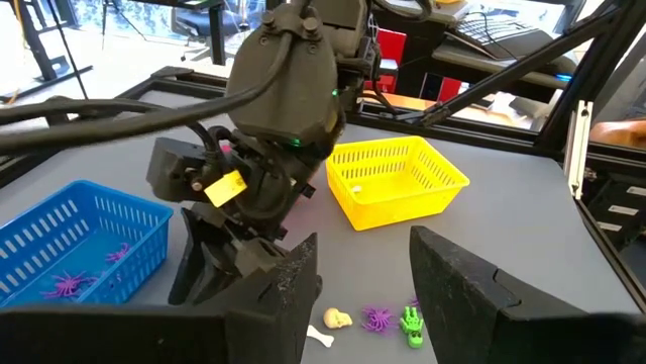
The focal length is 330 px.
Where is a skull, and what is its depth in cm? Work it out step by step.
Position in the image: (337, 320)
Edge pixels: (323, 317), (350, 317)
Size in pixels = 350 - 323 = 27 px
Real size: about 2.4 cm
Depth = focal length * real size / size in pixels = 330 * 2.4 / 27 = 29.3 cm
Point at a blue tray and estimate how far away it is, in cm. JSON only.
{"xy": [93, 221], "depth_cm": 32.8}
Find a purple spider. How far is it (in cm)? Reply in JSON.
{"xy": [378, 314], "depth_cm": 29.2}
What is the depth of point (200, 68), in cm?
68.7
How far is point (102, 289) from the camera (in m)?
0.244
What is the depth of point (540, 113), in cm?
96.9
